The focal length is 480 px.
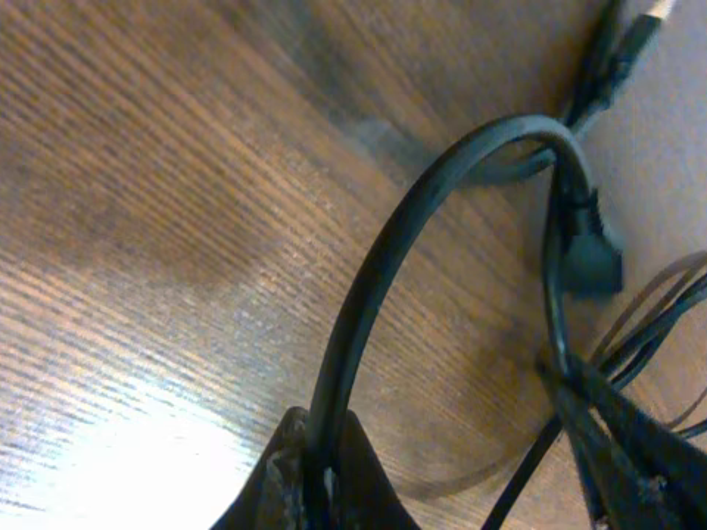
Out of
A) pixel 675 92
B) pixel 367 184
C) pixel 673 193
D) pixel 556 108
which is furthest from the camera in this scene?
pixel 673 193

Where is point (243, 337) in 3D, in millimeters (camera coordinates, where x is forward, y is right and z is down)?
(116, -27, 18)

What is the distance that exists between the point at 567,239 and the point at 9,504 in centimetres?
16.6

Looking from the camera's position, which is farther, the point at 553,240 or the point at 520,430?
the point at 520,430

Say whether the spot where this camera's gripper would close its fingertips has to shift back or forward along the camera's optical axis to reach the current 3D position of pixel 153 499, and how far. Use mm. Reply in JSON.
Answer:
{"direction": "forward", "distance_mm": 21}

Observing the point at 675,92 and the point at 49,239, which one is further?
the point at 675,92

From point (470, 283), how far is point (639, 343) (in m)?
0.130

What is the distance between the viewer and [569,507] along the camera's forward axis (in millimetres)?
253

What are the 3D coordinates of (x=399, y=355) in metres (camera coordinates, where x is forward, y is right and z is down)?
(0.148, 0.014, 0.028)

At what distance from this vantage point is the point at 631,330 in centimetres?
22.7

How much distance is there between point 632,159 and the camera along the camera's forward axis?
18.4cm

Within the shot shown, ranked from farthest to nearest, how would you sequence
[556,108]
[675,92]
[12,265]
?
[675,92] → [556,108] → [12,265]

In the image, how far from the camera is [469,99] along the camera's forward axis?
0.132 m

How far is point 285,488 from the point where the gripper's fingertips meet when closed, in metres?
0.033

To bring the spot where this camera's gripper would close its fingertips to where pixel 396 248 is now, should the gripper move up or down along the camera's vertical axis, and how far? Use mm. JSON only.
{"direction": "up", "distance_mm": 37}

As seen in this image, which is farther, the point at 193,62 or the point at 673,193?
the point at 673,193

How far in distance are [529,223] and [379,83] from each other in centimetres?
7.7

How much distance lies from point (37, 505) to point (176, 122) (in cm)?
8.8

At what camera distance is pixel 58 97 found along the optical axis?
0.265 ft

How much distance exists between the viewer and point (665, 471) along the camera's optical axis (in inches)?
5.82

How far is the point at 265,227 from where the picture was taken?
0.362 feet

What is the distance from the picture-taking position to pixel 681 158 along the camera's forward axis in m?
0.203

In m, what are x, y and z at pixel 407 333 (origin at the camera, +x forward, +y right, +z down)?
(0.147, 0.016, 0.021)

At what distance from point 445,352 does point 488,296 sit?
0.024 meters

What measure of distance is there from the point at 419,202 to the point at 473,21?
0.066 meters

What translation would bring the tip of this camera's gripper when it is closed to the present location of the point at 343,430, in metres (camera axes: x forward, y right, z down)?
(-0.014, 0.004, -0.006)

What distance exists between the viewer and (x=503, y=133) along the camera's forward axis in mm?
105
